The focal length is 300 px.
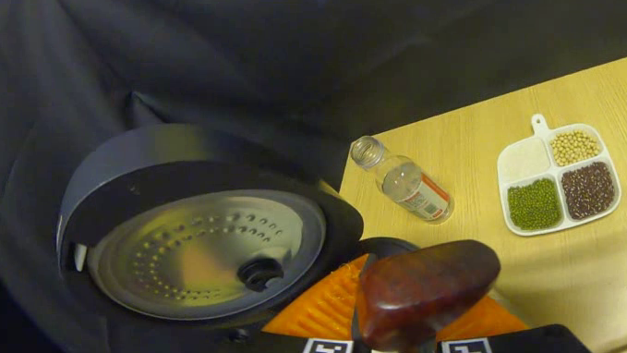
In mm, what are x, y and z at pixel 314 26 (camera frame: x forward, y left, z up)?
(457, 12, 291)

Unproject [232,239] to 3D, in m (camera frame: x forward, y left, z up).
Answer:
(0.209, 0.061, -0.053)

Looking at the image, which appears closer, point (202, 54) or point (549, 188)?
point (549, 188)

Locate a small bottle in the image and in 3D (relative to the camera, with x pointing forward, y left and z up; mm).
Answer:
(405, 179), at (361, -115, -6)

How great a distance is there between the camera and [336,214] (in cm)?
24.3

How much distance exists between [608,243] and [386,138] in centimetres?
51.2

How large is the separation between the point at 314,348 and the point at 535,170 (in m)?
0.397

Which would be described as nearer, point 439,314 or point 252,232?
point 439,314

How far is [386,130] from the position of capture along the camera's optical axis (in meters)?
0.653

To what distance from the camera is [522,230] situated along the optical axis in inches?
12.03

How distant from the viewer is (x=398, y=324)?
0.232 ft

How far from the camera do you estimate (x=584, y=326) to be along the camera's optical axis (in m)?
0.184

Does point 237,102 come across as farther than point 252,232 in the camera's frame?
Yes

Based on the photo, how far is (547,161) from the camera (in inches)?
12.38

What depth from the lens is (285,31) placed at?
482 mm

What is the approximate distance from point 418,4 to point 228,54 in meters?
0.391

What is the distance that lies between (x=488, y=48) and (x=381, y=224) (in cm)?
40.1

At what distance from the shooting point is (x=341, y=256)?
0.294 metres
